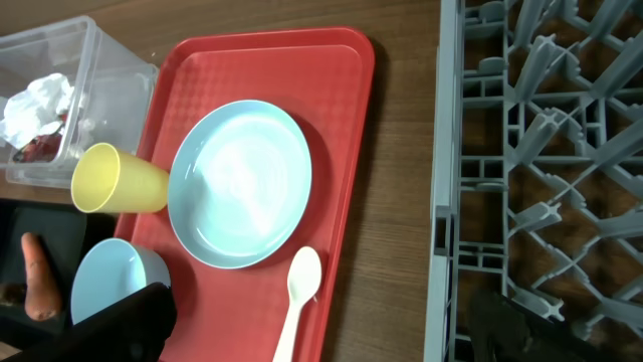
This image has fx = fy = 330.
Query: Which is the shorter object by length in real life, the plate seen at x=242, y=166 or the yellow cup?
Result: the yellow cup
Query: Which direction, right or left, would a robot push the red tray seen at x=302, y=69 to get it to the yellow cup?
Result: left
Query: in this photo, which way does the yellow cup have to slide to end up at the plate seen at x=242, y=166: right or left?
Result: right
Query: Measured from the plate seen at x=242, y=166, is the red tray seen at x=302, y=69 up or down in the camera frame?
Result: up
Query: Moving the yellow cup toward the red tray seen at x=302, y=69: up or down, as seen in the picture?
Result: up
